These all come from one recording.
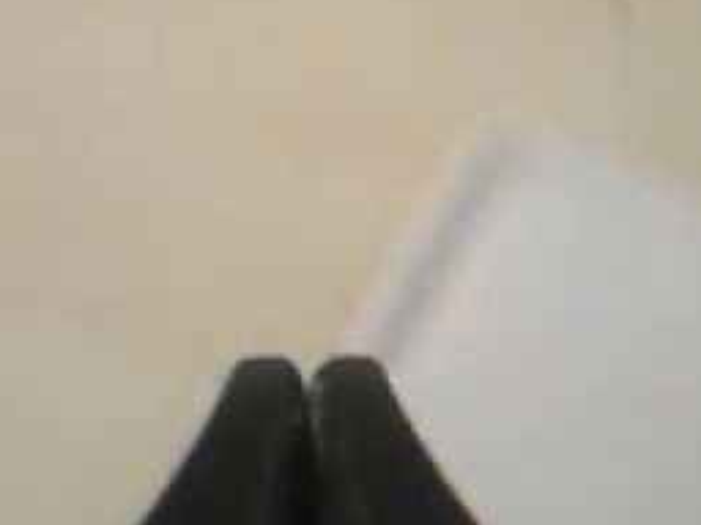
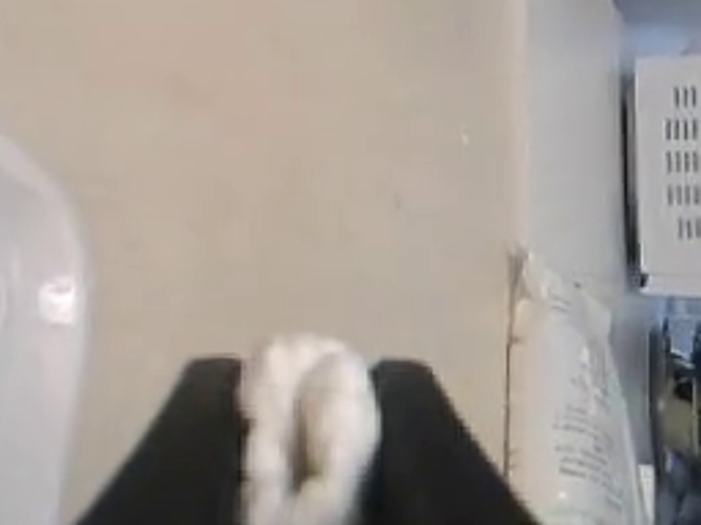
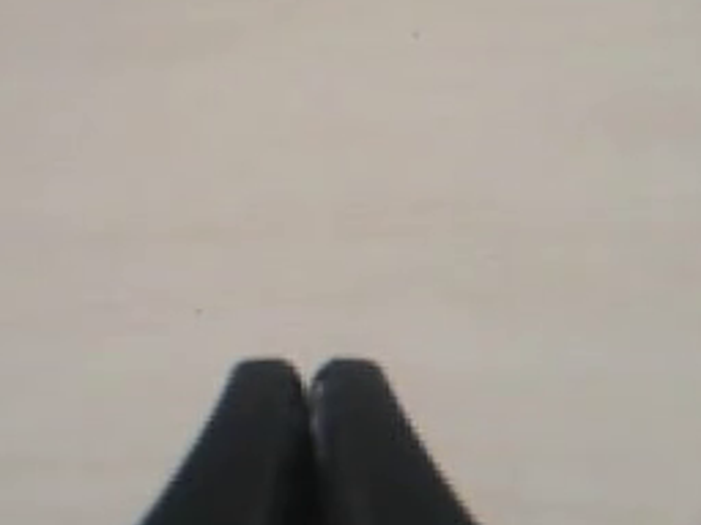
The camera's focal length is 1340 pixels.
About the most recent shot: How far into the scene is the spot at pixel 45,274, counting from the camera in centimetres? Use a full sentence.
In camera coordinates, the spot at pixel 45,274 has a depth of 40.0 centimeters.
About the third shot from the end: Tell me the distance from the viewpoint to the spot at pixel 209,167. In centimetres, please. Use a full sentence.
The camera's distance to the spot at pixel 209,167 comes out to 42.0 centimeters.
